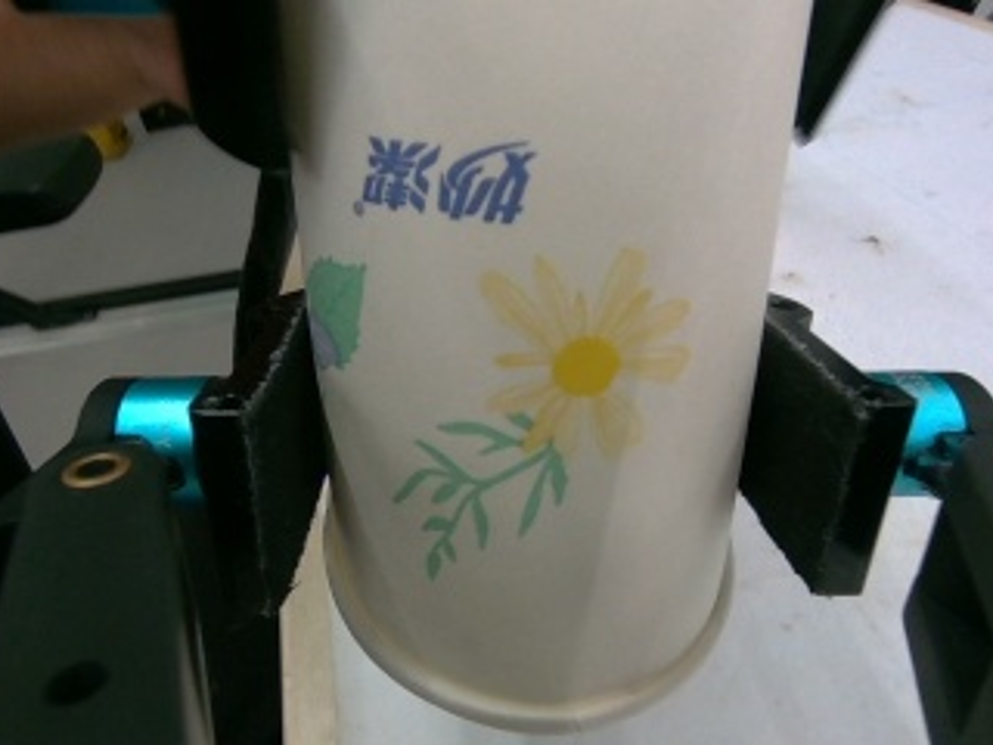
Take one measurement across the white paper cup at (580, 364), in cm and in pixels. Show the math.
Physical span ≈ 5.4 cm
Edge pixels: (321, 364), (752, 364)
Span in the image = 752 - 321 = 431 px
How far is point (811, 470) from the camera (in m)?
0.085
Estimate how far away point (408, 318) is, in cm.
7.5
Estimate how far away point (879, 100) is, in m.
0.420
